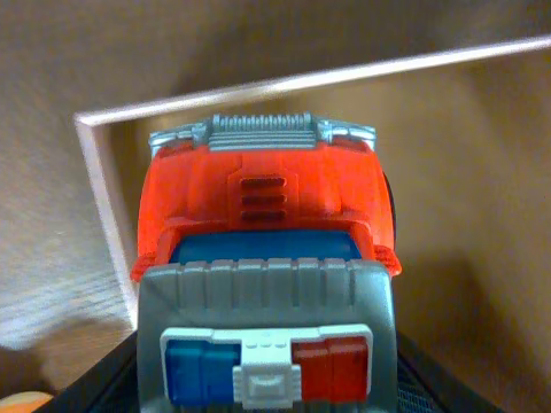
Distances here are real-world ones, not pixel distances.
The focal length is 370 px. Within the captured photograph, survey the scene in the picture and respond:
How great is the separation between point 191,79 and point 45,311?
182 mm

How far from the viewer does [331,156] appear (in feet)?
0.27

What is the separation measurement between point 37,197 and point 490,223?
28.8cm

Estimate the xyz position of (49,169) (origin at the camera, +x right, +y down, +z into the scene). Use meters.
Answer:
(-0.137, -0.023, 0.223)

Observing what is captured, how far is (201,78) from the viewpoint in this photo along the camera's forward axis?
213 millimetres

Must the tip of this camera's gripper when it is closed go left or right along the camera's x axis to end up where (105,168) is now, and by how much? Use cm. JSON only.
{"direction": "left", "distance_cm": 10.1}

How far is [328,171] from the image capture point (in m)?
0.08

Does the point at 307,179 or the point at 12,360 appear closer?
the point at 307,179

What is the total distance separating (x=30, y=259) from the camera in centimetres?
23.7

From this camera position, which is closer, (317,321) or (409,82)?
(317,321)

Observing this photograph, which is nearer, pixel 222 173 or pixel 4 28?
pixel 222 173

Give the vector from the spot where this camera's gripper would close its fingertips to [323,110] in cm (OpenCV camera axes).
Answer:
(3.0, -9.0, 12.3)

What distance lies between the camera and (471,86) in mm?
219

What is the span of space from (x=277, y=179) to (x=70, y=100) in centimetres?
18.9

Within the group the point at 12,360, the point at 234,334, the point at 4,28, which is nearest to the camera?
the point at 234,334

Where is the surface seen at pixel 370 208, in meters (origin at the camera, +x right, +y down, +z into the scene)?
(0.020, 0.000, 0.080)

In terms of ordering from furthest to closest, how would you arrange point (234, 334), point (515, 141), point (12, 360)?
point (12, 360)
point (515, 141)
point (234, 334)

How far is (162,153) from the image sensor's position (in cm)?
8.6

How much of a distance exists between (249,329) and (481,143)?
21.7 cm

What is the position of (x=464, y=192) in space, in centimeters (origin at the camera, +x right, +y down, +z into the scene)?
(11.9, -0.9, 23.5)

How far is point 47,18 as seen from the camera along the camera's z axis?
0.20 m

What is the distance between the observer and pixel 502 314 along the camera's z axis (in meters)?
0.26

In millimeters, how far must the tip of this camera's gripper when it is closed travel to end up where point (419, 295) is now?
186

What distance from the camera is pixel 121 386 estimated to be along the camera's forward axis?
6.6 centimetres

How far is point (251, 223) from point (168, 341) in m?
0.03

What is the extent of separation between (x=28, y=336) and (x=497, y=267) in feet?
1.06

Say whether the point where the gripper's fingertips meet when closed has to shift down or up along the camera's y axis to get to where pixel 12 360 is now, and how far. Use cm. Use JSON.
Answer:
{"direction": "down", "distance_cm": 7.4}
